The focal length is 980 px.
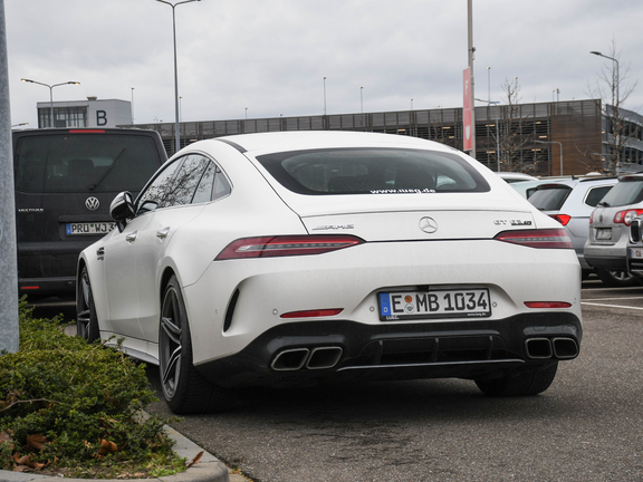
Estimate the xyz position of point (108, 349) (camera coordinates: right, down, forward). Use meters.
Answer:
(-1.12, 0.57, 5.18)

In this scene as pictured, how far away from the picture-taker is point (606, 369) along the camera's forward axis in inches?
256

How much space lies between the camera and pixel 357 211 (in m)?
4.58

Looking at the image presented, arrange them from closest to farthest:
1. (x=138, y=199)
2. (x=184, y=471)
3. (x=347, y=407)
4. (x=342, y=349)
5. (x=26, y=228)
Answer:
1. (x=184, y=471)
2. (x=342, y=349)
3. (x=347, y=407)
4. (x=138, y=199)
5. (x=26, y=228)

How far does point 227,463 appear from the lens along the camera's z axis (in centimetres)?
407

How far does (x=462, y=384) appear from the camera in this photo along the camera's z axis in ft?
20.1

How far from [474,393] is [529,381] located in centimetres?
41

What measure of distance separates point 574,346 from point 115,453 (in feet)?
7.62

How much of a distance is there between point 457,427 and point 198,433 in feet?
4.04

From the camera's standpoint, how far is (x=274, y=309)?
174 inches

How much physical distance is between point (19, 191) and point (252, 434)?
237 inches

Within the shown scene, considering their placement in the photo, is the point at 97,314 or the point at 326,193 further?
the point at 97,314

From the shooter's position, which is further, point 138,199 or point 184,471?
point 138,199

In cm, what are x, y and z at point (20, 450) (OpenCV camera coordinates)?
(-114, 79, 372)

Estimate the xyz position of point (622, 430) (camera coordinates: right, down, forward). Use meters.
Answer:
(1.40, 0.88, 4.56)

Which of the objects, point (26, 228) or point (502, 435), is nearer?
point (502, 435)

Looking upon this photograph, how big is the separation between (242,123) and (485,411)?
7519cm

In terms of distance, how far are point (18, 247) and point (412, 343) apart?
630 cm

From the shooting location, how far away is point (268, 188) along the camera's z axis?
15.8ft

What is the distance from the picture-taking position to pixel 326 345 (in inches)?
174

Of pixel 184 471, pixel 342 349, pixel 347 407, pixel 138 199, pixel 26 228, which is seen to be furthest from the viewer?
pixel 26 228

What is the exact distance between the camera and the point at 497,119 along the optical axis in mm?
68861

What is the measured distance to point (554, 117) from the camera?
78916 mm
